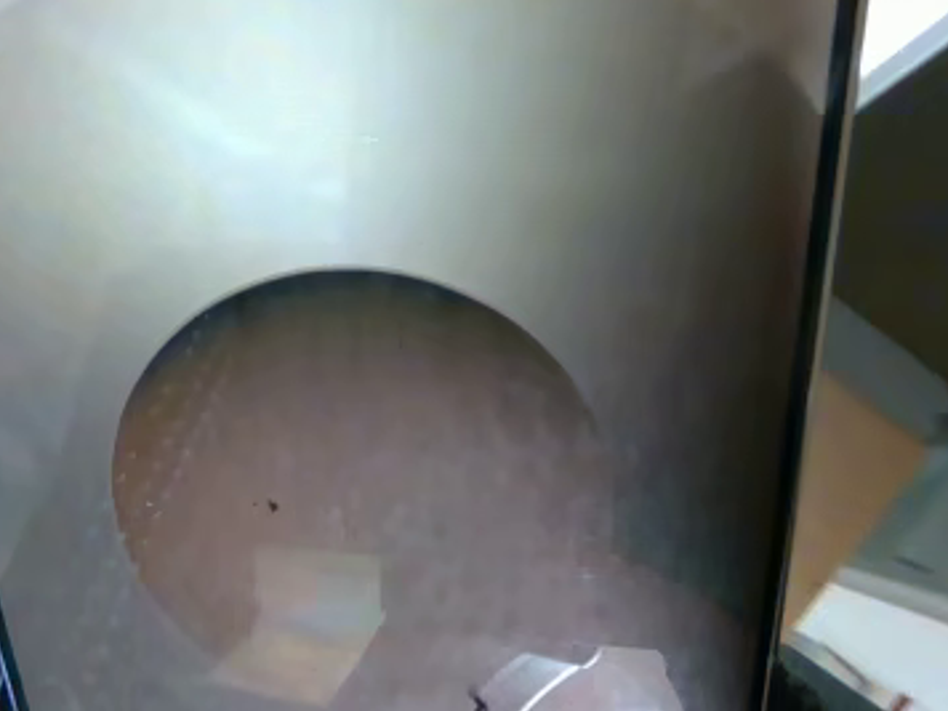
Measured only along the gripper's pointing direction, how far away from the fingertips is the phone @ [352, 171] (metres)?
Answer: 0.007 metres
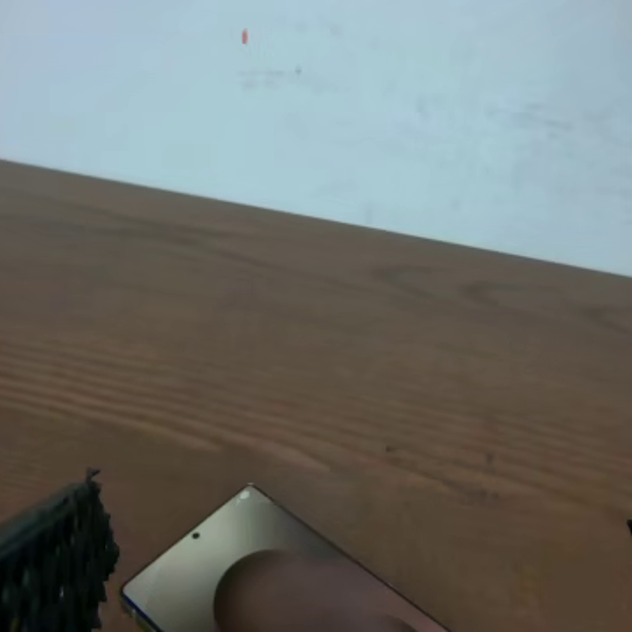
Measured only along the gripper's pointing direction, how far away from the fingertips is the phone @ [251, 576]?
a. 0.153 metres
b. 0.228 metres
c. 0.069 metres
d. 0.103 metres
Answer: d
